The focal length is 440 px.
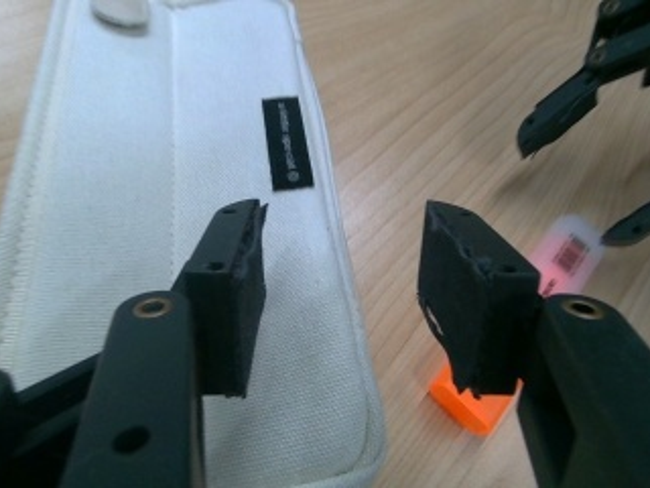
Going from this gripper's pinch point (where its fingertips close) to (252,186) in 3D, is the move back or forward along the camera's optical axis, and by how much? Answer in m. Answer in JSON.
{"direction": "forward", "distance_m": 0.073}

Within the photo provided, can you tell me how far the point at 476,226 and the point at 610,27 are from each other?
0.165m

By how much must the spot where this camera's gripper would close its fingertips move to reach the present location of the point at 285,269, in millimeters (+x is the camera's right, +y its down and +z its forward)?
(-22, 8, 55)

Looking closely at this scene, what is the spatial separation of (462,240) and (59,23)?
0.215 metres

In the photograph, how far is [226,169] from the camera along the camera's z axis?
18.7 cm

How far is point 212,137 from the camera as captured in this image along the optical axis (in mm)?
195

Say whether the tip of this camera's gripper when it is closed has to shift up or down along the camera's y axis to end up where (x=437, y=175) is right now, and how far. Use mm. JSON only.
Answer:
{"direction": "up", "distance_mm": 36}

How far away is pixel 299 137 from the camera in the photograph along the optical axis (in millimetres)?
199

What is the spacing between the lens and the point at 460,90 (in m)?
0.263

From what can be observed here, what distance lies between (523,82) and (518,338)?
0.832ft

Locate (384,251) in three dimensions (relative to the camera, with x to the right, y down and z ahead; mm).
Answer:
(26, 3, 193)

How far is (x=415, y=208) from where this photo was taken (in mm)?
209

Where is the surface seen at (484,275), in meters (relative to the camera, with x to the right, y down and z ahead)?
(0.028, 0.006, 0.078)

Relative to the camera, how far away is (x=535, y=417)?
72mm

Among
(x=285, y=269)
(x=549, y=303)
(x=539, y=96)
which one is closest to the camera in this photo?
(x=549, y=303)

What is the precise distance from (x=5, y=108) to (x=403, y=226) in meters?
0.182

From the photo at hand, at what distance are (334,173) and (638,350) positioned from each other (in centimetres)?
15.9

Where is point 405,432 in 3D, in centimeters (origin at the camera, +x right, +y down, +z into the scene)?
(2.8, 6.6, 15.6)

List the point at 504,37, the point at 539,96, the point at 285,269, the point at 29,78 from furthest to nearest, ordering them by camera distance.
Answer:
the point at 504,37, the point at 539,96, the point at 29,78, the point at 285,269

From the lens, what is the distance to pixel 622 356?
0.204 feet

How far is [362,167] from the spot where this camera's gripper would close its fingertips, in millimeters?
111

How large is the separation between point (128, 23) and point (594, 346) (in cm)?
23.4

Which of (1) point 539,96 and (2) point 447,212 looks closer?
(2) point 447,212

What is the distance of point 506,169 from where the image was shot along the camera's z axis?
0.777 feet

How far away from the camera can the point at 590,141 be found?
0.266m

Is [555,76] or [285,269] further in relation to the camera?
[555,76]

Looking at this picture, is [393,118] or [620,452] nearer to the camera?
[620,452]
